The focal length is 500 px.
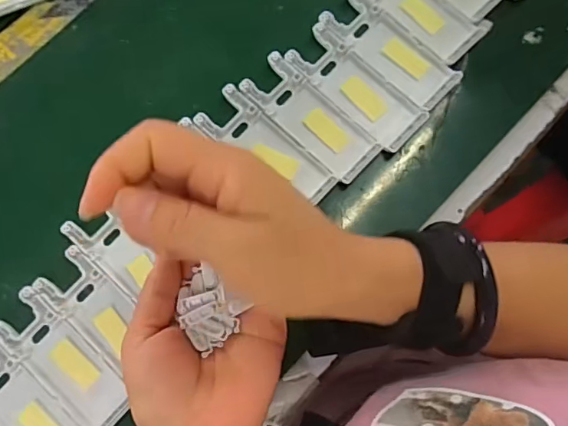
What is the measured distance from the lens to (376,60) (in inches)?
14.29

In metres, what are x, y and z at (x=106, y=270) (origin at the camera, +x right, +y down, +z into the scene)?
(-0.121, 0.039, 0.338)

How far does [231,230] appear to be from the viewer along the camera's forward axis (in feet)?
0.64

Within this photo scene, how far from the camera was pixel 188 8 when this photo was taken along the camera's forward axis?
381mm

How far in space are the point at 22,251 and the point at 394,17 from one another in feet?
1.05

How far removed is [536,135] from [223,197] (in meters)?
0.26

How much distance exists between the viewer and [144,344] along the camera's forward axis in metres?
0.25

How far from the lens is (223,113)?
1.171ft

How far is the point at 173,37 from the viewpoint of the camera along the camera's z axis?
14.87 inches

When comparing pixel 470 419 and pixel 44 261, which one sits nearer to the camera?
pixel 470 419

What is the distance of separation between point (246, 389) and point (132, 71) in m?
0.25

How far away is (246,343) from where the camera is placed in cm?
26.6

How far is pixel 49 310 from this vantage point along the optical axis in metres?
0.33

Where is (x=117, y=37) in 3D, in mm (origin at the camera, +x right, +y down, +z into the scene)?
(-127, -135, 379)

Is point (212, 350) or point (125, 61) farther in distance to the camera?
point (125, 61)

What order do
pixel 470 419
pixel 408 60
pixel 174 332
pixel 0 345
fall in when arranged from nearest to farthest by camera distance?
pixel 470 419, pixel 174 332, pixel 0 345, pixel 408 60

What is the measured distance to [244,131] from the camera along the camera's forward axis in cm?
36.0

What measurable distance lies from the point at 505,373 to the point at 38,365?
0.941ft

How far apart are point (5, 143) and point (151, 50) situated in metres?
0.13

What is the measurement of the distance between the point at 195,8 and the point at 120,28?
2.35 inches

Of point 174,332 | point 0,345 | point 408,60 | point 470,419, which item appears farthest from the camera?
point 408,60

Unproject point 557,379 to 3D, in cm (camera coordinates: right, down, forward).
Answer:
(12.7, 7.8, 23.1)

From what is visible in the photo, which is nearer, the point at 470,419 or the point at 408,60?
the point at 470,419
